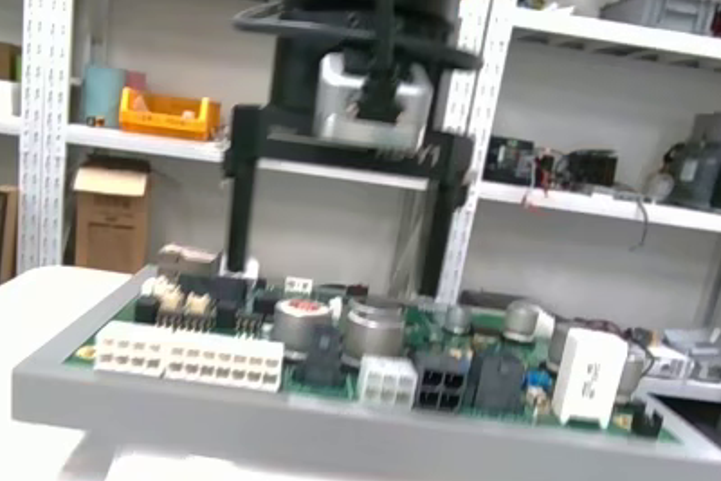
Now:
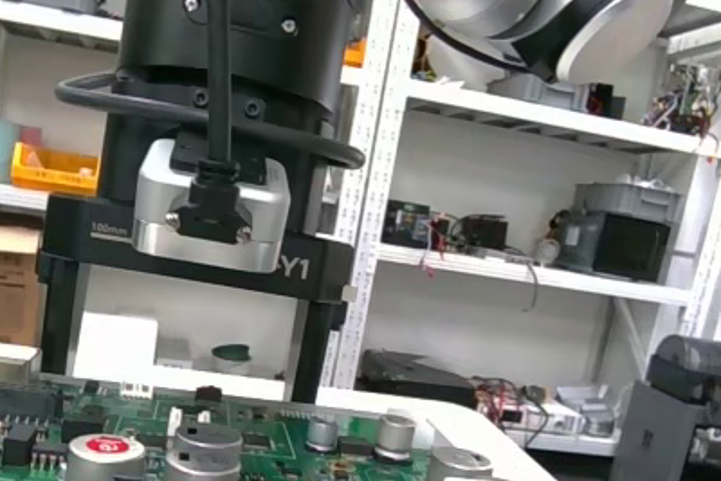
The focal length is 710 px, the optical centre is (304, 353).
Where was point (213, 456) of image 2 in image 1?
[383, 315]
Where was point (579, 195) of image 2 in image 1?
[698, 126]
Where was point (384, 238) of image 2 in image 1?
[486, 176]
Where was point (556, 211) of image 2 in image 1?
[671, 145]
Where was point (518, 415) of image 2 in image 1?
hidden
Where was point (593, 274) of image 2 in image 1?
[710, 211]
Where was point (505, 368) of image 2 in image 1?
[609, 310]
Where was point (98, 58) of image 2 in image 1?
[199, 0]
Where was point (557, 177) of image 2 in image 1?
[673, 107]
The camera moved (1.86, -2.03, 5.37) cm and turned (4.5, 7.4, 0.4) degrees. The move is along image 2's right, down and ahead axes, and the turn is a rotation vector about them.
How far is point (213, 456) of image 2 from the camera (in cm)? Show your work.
In image 1: (383, 315)
Lens distortion: small
Without the rotation = (383, 315) rotated by (-4.5, -7.4, -0.4) degrees = (291, 371)
Parallax in y = 371 - 456 = -85 px
Pixels from centre = 371 - 353 = 18 px
Depth = (focal length * move down - pixels from centre * move ahead) / parallax = (710 * (-2.03) - 18 * 5.37) / (-85) = (-1441.3 - 96.66) / (-85) = -1537.96 / (-85) = 18.1 cm
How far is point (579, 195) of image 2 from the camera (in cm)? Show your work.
In image 1: (698, 126)
Lens distortion: small
Without the rotation = (698, 126) rotated by (-4.5, -7.4, -0.4) degrees = (578, 195)
Parallax in x = 578 - 579 = -1 px, too small to triangulate
Depth by eye ~ 296.1 cm
